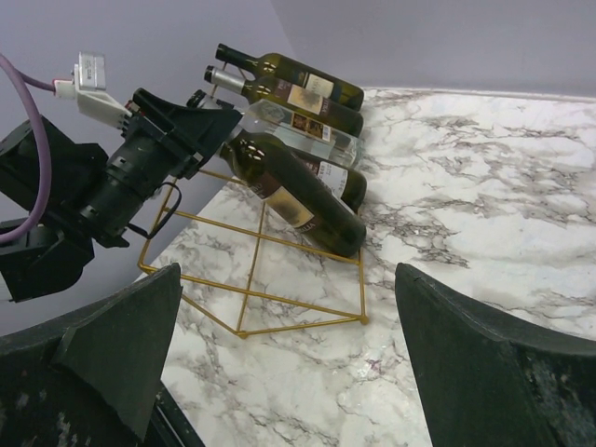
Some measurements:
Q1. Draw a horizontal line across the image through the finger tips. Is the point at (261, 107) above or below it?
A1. The point at (261, 107) appears above the finger tips in the image.

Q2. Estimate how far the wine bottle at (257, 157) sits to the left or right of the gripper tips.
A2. My estimate is 0.044 m left.

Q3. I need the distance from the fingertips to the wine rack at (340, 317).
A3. 0.366 m.

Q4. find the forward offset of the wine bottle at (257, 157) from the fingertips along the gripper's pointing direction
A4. About 0.260 m.

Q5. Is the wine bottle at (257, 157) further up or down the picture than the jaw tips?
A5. In the picture, the wine bottle at (257, 157) appears further up.

